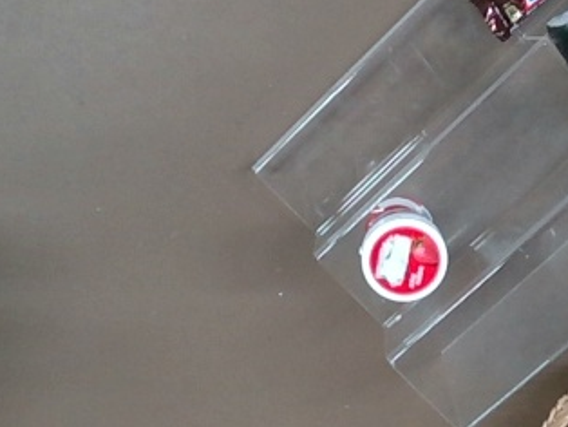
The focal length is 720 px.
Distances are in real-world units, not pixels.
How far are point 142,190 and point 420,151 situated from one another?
0.230m

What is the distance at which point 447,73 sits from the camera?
561 millimetres

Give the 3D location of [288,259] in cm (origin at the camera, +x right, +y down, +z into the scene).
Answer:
(0.4, 3.9, 60.6)

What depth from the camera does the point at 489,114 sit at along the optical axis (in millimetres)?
562

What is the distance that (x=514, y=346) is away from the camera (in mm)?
508

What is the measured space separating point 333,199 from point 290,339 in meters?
0.128

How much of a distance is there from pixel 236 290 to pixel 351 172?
0.140 m

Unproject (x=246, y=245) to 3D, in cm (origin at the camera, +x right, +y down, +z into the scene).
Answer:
(-3.0, 2.7, 60.7)

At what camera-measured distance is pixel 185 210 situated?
23.92 inches

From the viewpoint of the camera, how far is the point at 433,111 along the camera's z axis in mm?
569

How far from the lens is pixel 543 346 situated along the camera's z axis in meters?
0.503

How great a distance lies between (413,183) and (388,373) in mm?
169

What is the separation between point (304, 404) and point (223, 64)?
0.298 meters

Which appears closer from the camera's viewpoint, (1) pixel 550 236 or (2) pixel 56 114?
(1) pixel 550 236

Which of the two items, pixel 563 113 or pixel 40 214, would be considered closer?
pixel 563 113

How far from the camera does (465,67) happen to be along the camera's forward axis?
0.559m

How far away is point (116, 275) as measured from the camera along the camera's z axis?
62.6cm

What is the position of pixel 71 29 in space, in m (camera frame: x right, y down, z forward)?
(-0.162, -0.142, 0.585)

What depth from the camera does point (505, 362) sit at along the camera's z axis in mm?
505

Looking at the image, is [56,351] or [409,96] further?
[56,351]

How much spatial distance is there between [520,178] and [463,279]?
0.317ft
